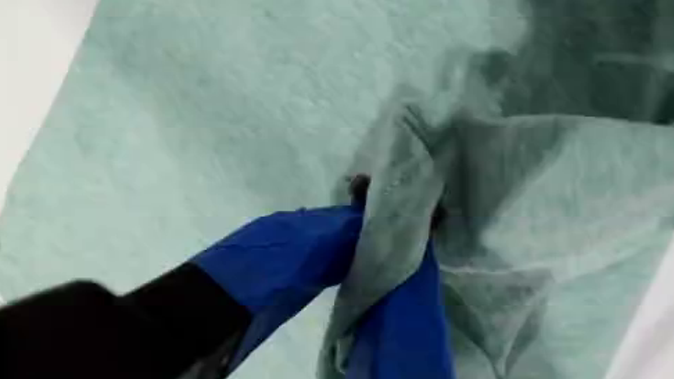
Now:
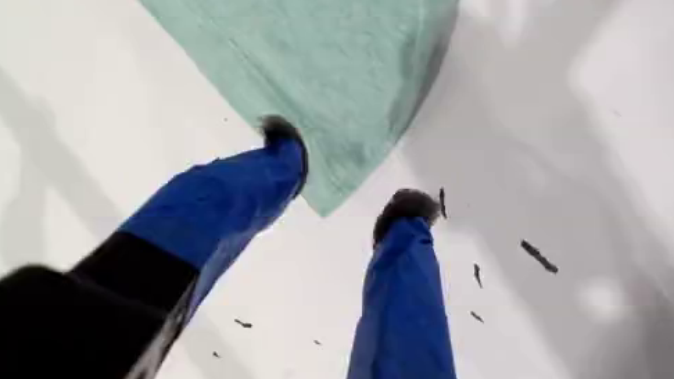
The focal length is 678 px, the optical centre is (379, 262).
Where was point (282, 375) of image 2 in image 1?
out of view
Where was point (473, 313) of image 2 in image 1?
out of view
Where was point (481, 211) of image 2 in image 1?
out of view
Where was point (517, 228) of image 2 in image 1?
out of view
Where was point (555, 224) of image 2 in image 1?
out of view
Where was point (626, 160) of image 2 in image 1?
out of view
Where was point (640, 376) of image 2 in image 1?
out of view
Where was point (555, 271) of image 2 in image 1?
out of view
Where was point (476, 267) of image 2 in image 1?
out of view
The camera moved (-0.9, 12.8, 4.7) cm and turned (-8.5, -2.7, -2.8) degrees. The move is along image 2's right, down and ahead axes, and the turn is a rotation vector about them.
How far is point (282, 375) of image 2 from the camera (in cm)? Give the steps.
In image 1: out of view, so can't triangulate
Estimated depth ≈ 30.2 cm
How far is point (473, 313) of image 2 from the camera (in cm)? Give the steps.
In image 1: out of view, so can't triangulate
Estimated depth ≈ 23.6 cm
